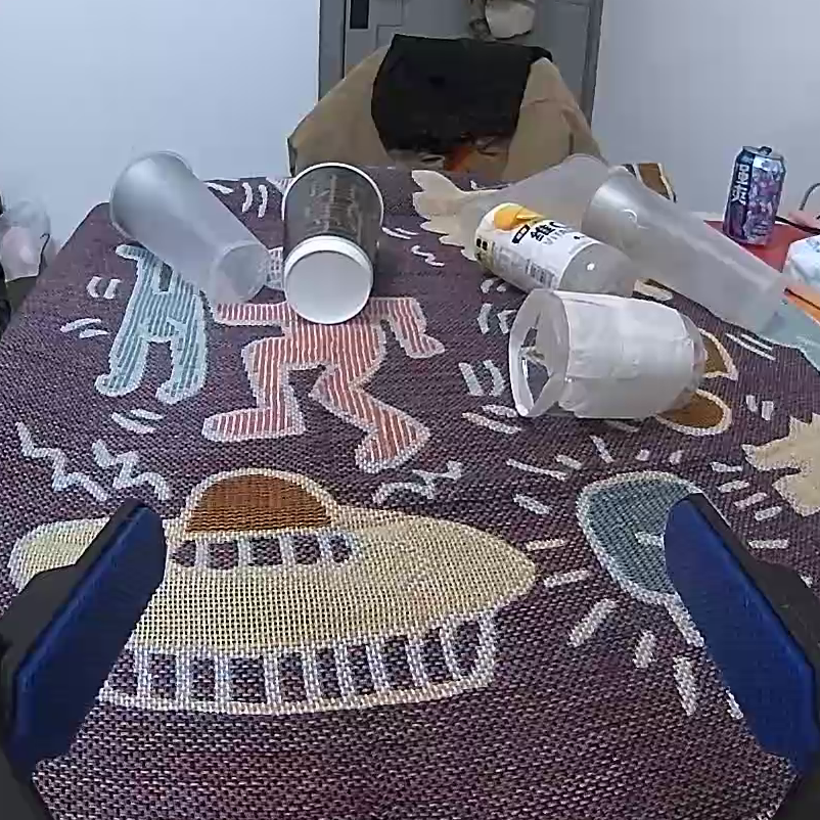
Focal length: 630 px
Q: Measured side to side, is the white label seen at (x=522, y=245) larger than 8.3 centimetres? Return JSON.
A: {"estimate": false}
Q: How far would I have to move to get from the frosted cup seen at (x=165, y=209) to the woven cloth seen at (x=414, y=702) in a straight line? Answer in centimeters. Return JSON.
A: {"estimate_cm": 41.1}
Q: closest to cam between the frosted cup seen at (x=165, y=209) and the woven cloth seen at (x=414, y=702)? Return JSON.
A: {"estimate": "woven cloth"}
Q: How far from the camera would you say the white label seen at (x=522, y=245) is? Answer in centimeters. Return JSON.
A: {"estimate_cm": 47.8}
